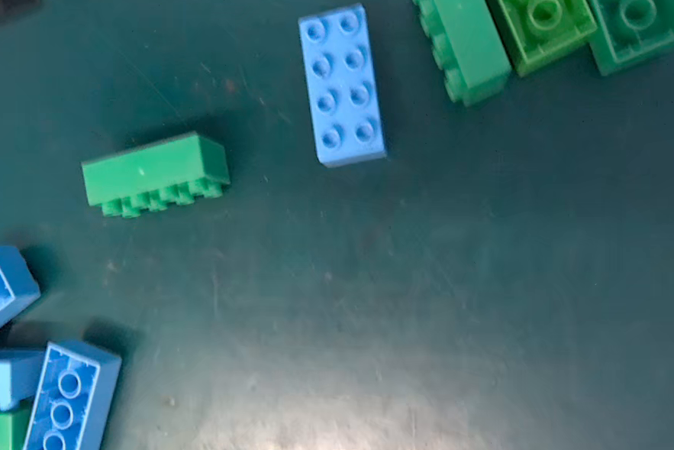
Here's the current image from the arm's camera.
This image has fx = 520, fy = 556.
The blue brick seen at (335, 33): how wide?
about 3.1 cm
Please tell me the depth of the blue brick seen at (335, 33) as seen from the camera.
about 24.2 cm
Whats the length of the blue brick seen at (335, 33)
about 6.7 cm
